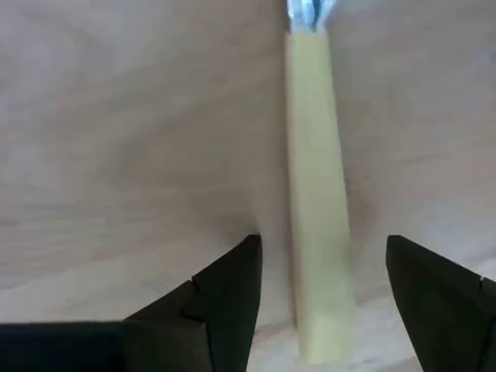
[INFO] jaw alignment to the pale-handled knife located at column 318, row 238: 2 millimetres to the left, 6 millimetres up
